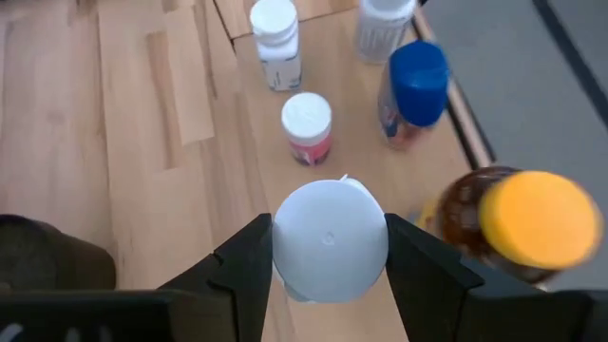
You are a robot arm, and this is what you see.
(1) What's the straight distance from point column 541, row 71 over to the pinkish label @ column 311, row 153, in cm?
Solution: I'd say 144.8cm.
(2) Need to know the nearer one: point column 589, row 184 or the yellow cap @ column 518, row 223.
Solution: Going with the yellow cap @ column 518, row 223.
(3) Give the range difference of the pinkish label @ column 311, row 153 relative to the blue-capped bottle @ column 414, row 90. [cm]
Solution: It's 4.1cm farther away.
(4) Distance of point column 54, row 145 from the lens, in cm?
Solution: Estimated at 38.6cm.
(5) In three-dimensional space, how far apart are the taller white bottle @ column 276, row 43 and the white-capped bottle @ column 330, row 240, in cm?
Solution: I'd say 21.0cm.
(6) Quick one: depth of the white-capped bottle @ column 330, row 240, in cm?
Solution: It's about 10.2cm away.
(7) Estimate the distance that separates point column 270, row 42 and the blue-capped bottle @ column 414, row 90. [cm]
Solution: That's roughly 12.6cm.
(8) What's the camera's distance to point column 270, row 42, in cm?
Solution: Estimated at 26.2cm.
